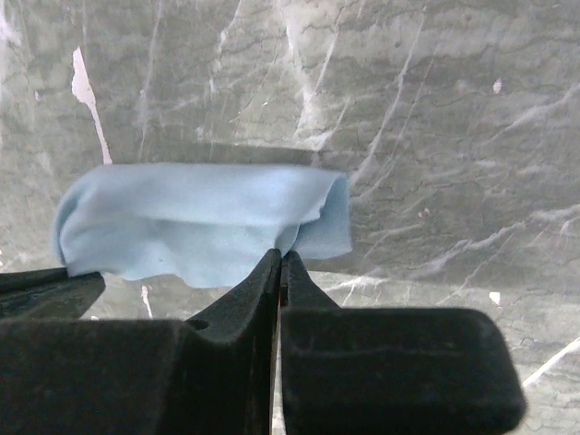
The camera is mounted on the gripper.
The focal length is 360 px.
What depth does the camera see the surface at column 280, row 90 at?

12.1 cm

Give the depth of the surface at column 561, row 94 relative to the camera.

9.8 cm

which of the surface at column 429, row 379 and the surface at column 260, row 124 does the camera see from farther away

the surface at column 260, row 124

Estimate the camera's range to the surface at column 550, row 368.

13.9 cm

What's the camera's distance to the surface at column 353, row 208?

13.3 cm

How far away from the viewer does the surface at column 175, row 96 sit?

13.4 cm

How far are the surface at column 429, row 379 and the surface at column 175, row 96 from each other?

13.1 cm

